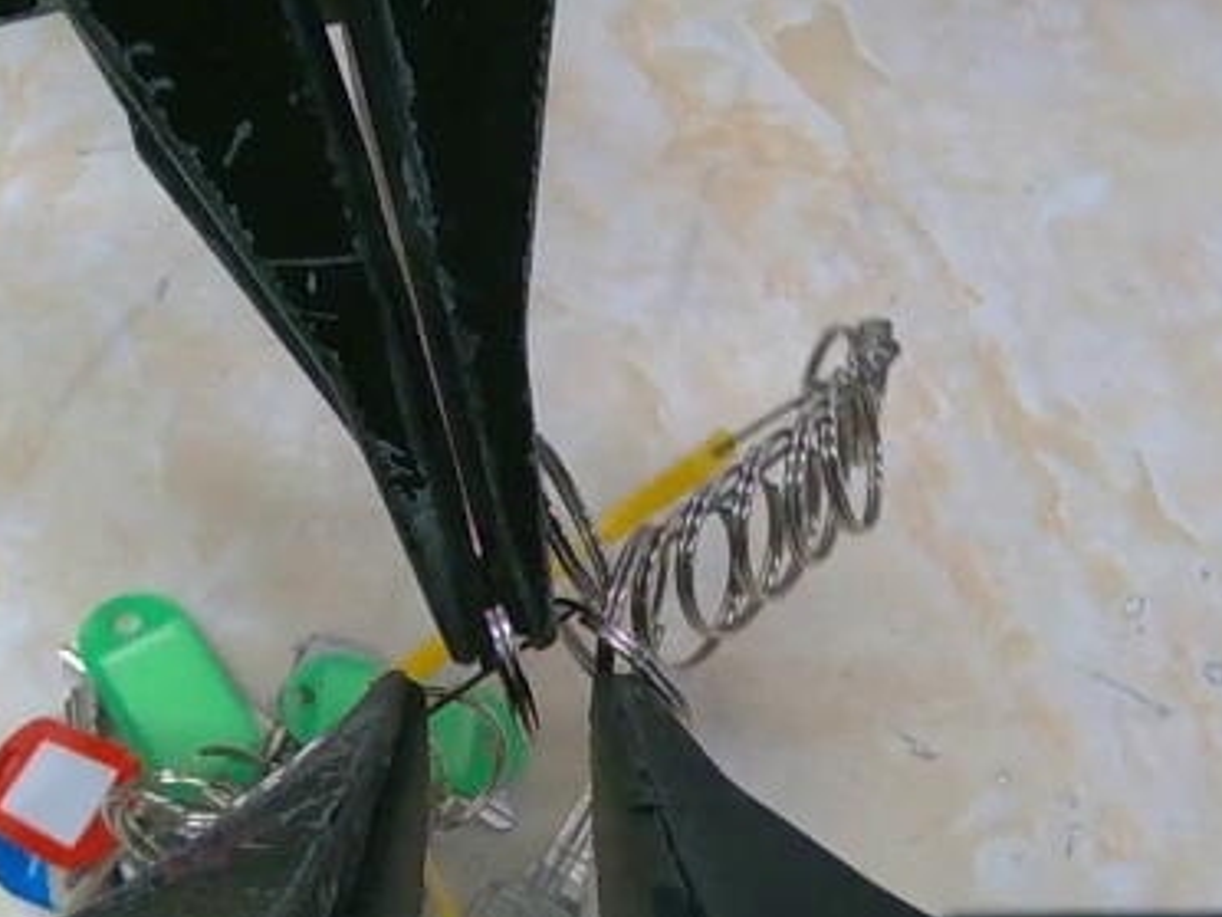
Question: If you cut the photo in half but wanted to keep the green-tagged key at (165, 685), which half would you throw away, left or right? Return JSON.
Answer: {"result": "right"}

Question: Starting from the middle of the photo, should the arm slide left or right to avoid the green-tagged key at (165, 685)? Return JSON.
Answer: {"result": "right"}

